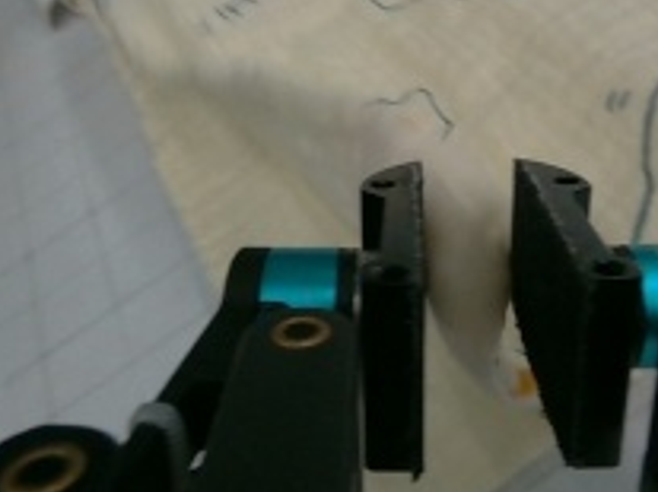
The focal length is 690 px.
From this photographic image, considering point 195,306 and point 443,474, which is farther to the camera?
point 195,306

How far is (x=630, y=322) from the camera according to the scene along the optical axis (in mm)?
72

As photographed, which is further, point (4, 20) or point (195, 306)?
point (4, 20)

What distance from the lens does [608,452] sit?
78 millimetres

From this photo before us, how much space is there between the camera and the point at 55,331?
199 millimetres

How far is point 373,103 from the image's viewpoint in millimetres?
169

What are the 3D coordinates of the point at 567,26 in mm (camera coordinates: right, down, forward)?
(56, -52, 155)

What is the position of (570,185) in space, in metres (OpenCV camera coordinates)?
(0.034, -0.008, 0.093)

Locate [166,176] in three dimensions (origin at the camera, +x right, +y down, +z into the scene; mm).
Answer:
(-47, -21, 210)

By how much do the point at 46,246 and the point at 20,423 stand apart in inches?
2.23

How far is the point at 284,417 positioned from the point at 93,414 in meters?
0.134

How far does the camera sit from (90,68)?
0.263 meters

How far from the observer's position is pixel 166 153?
215 mm

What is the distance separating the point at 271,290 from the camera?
8.3cm

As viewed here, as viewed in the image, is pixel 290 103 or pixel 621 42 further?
pixel 290 103

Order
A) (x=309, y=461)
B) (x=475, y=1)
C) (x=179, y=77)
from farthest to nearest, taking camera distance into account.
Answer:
(x=179, y=77), (x=475, y=1), (x=309, y=461)

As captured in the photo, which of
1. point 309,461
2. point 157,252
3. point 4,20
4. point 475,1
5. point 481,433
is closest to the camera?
point 309,461

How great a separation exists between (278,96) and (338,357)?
136 millimetres

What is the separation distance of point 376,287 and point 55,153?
0.197 metres

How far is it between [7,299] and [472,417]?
14.6 cm

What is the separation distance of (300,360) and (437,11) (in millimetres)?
145

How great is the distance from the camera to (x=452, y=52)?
175mm

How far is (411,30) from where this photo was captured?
18.7 cm
